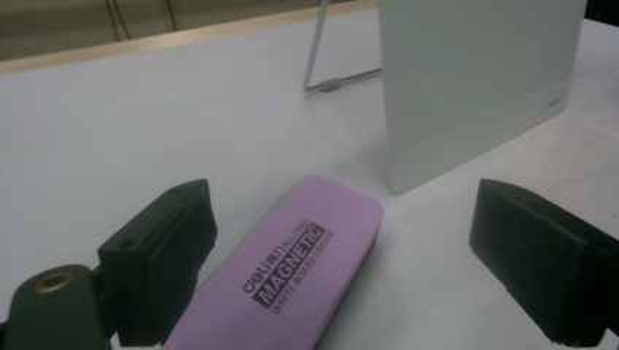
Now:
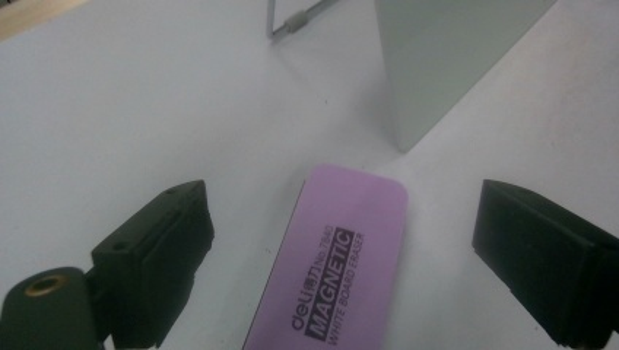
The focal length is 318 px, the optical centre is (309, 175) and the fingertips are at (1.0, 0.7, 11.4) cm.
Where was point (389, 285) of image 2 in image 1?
[345, 278]
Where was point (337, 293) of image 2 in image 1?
[294, 273]
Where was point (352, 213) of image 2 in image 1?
[328, 214]
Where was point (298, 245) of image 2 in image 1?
[272, 229]
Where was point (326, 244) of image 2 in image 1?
[297, 232]
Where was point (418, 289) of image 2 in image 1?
[380, 310]
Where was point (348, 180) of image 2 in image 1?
[332, 189]
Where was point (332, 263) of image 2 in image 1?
[297, 248]
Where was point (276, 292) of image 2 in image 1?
[239, 258]
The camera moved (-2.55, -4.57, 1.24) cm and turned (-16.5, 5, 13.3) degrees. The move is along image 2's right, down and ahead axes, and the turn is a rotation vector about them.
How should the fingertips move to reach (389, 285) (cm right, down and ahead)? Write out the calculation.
In image 1: (345, 278)
Lens distortion: small
With the camera's turn undone = (345, 278) rotated by (16.5, -5, -13.3) degrees = (327, 176)
Parallax in y = 176 - 285 = -109 px
Pixels from centre = 176 - 175 = 1 px
Depth = (focal length · move down - pixels from centre · move ahead) / parallax = (318 · (-4.57) - 1 · 1.24) / (-109) = (-1453.26 - 1.24) / (-109) = -1454.5 / (-109) = 13.3 cm
Right of the camera = (x - centre x) · depth / focal length = (389 - 309) · 13.3 / 318 = 3.3 cm
Down from the camera = (y - centre y) · depth / focal length = (285 - 175) · 13.3 / 318 = 4.6 cm
Offset = (right, down, depth) - fingertips = (3.3, 4.6, 13.3) - (1.0, 0.7, 11.4) = (2.3, 3.9, 1.9) cm
Between the fingers? no
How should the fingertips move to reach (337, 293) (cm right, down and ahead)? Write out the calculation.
In image 1: (294, 273)
Lens distortion: small
With the camera's turn undone = (294, 273) rotated by (16.5, -5, -13.3) degrees = (279, 183)
Parallax in y = 183 - 293 = -110 px
Pixels from centre = 183 - 175 = 8 px
Depth = (focal length · move down - pixels from centre · move ahead) / parallax = (318 · (-4.57) - 8 · 1.24) / (-110) = (-1453.26 - 9.92) / (-110) = -1463.18 / (-110) = 13.3 cm
Right of the camera = (x - centre x) · depth / focal length = (337 - 309) · 13.3 / 318 = 1.2 cm
Down from the camera = (y - centre y) · depth / focal length = (293 - 175) · 13.3 / 318 = 4.9 cm
Offset = (right, down, depth) - fingertips = (1.2, 4.9, 13.3) - (1.0, 0.7, 11.4) = (0.2, 4.2, 1.9) cm
Between the fingers? no
